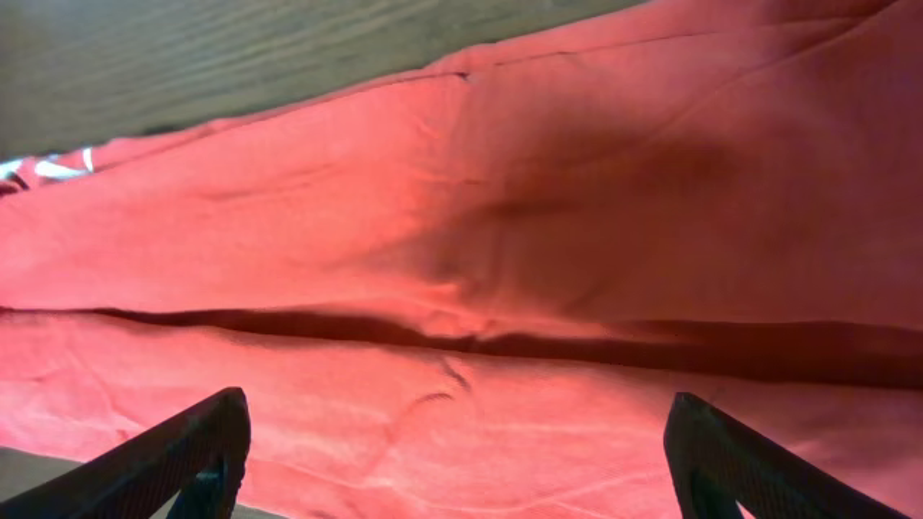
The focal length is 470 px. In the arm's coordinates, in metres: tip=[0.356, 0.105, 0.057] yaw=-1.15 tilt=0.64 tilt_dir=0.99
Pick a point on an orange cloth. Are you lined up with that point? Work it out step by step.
Orange cloth: at (613, 195)
Spot straight below the gripper: (521, 388)
Error right in the picture ≈ 0.027 m
Error up in the picture ≈ 0.061 m
Picture right, in the arm's axes = (cos(yaw), sin(yaw)) = (cos(-1.15), sin(-1.15)) = (0.408, -0.913)
Picture up, in the arm's axes = (-sin(yaw), cos(yaw)) = (0.913, 0.408)
Move = error right × picture right + error up × picture up = 0.027 × (0.408, -0.913) + 0.061 × (0.913, 0.408) = (0.067, 0.000) m
Target = tip + move = (0.356, 0.105) + (0.067, 0.000) = (0.423, 0.105) m
Length of the move = √(0.067² + 0.000²) = 0.067 m
Lined up (within 0.02 m)? 0.067 ≥ 0.02, so no
